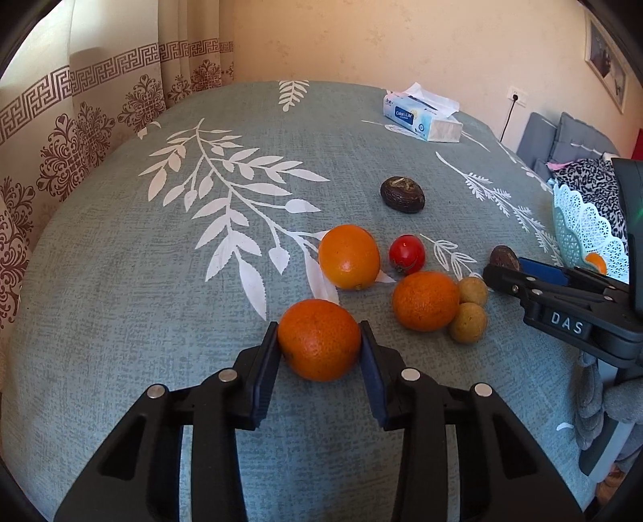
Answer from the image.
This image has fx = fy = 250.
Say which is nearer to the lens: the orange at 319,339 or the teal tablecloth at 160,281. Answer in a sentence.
The closer one is the orange.

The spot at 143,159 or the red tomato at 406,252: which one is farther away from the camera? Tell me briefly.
Farther: the spot at 143,159

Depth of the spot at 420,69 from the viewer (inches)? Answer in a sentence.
It's roughly 32.3 inches from the lens.

